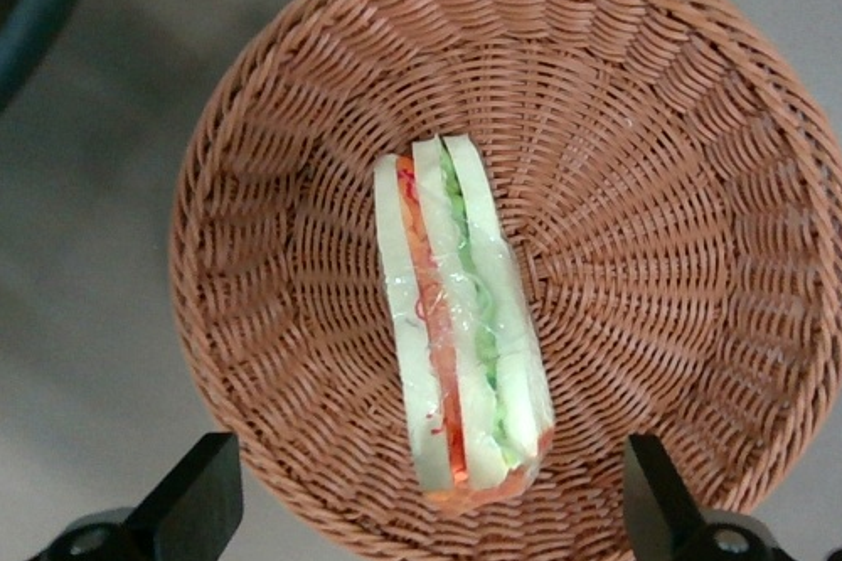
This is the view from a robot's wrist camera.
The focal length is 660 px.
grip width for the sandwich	0.051 meters
